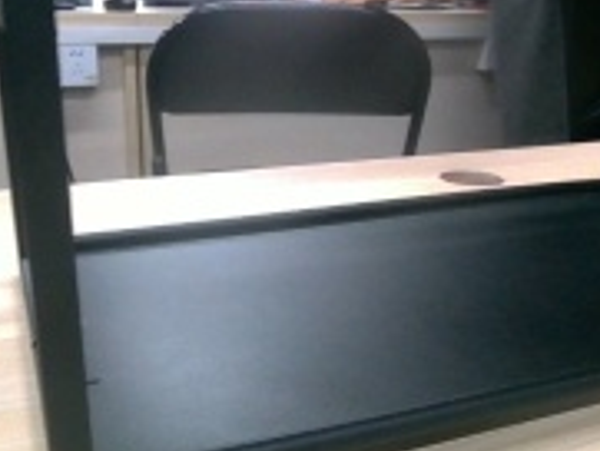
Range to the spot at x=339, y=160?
Approximately 177.1 cm.

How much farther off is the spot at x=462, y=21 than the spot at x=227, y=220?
About 141.6 cm.

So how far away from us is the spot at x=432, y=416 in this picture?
Its depth is about 23.5 cm.

